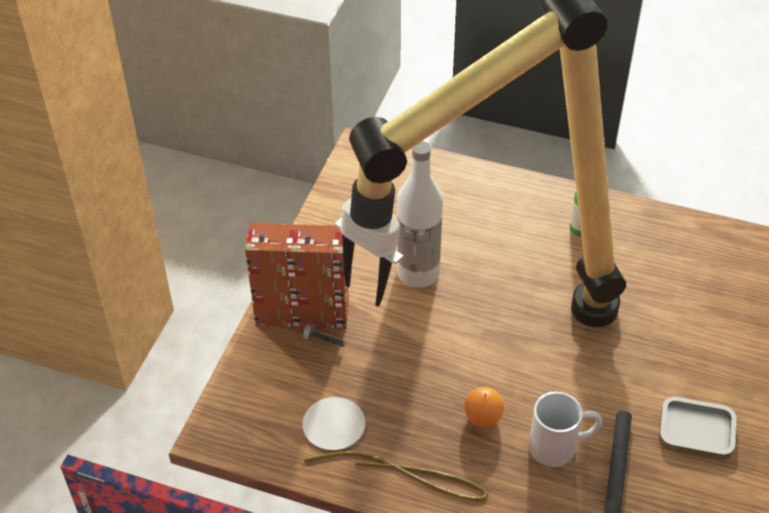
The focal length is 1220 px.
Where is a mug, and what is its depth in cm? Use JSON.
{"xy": [559, 418], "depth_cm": 191.3}
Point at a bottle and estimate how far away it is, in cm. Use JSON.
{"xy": [420, 223], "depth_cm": 201.2}
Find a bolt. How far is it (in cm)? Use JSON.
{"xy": [317, 334], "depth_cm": 204.5}
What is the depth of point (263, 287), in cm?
200.2
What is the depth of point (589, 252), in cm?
195.3
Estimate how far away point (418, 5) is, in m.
3.957
